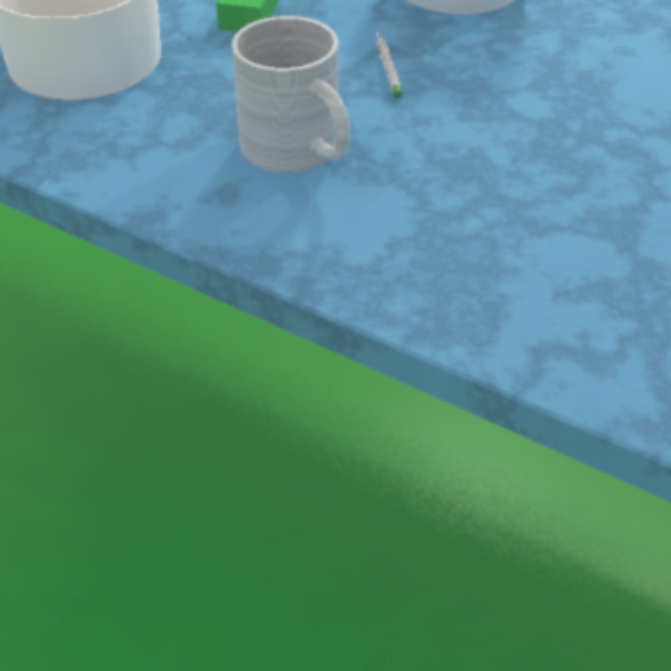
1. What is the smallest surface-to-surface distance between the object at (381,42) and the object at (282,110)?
6.1 cm
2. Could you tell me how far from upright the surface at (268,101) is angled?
0°
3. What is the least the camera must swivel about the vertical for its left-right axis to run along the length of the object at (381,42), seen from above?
82°
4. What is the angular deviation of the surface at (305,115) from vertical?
0°
